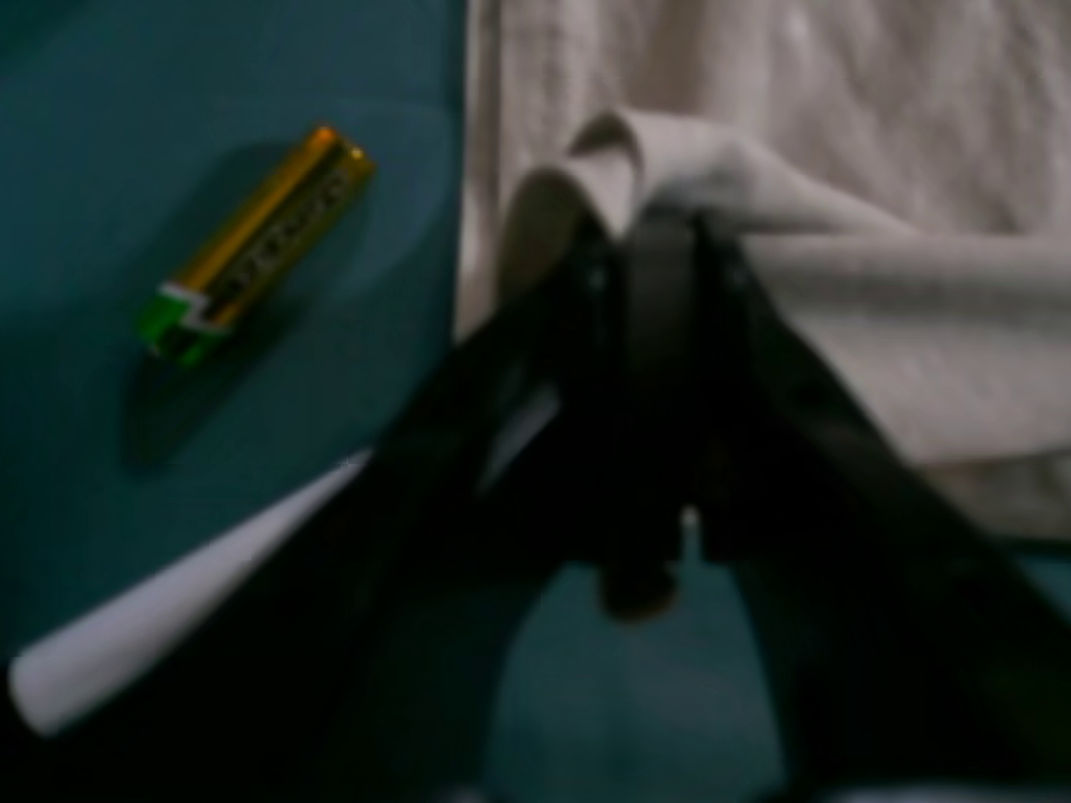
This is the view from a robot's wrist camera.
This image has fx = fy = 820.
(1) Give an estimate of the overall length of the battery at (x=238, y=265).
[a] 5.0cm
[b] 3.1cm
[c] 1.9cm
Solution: [a]
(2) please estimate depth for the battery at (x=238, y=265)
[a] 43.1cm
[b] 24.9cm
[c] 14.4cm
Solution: [c]
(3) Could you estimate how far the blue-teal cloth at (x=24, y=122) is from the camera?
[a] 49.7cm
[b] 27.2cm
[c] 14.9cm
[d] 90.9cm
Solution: [c]
